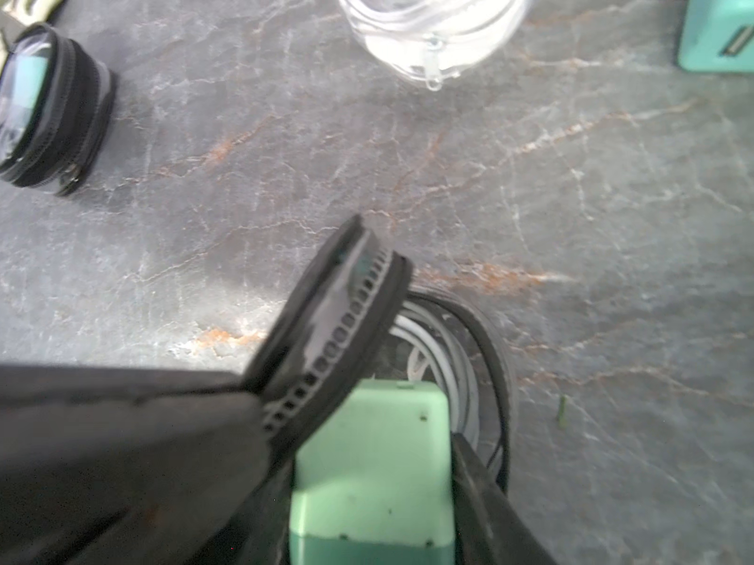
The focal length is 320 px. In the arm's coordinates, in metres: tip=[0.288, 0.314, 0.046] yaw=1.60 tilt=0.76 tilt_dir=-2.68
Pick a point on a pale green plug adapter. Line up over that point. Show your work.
Pale green plug adapter: at (372, 469)
Going straight down, the gripper lands at: (369, 455)
Offset right in the picture ≈ 0.009 m
Offset up in the picture ≈ 0.004 m
Picture right, in the arm's axes = (cos(yaw), sin(yaw)) = (cos(1.60), sin(1.60)) = (-0.029, 1.000)
Picture up, in the arm's axes = (-sin(yaw), cos(yaw)) = (-1.000, -0.029)
Move = offset right × picture right + offset up × picture up = 0.009 × (-0.029, 1.000) + 0.004 × (-1.000, -0.029) = (-0.004, 0.009) m
Target = tip + move = (0.288, 0.314) + (-0.004, 0.009) = (0.284, 0.323) m
Distance to move = √((-0.004)² + 0.009²) = 0.010 m
Lined up before the move (within 0.02 m)? 0.010 < 0.02, so yes
